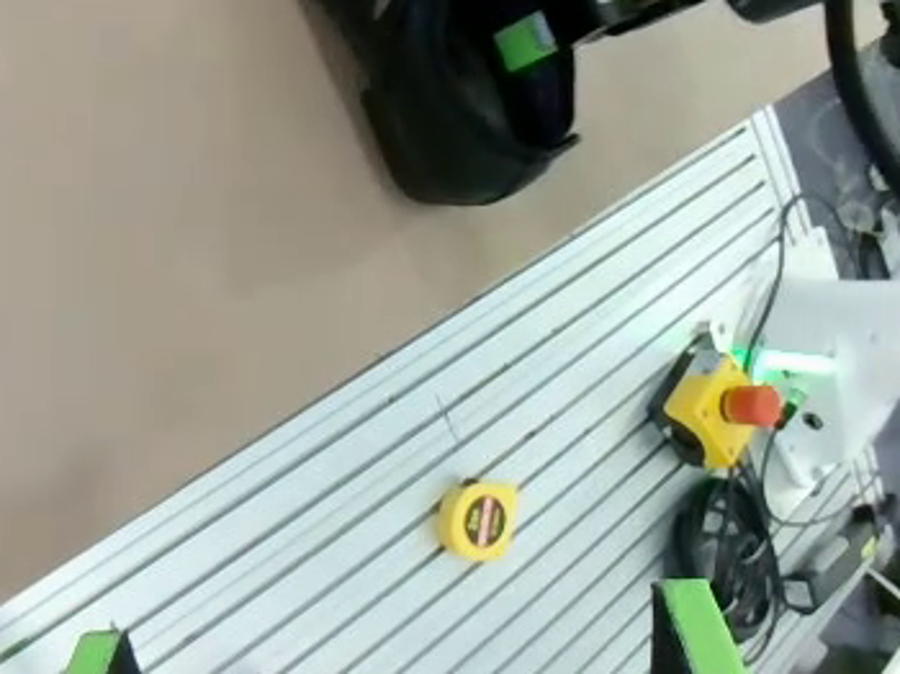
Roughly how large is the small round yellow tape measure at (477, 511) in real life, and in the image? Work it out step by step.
Physical span ≈ 5.8 cm
Edge pixels: (477, 482), (477, 559)
Apparent span = 559 − 482 = 77 px
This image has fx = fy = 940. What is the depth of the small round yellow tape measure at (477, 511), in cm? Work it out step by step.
Depth = focal length × physical span ÷ apparent span = 940 × 5.8 ÷ 77 = 70.8 cm
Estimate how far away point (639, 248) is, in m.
0.81
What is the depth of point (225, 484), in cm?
60.5
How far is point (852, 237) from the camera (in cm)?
244.0
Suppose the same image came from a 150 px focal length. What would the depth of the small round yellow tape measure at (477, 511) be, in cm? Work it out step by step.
Depth = focal length × physical span ÷ apparent span = 150 × 5.8 ÷ 77 = 11.3 cm
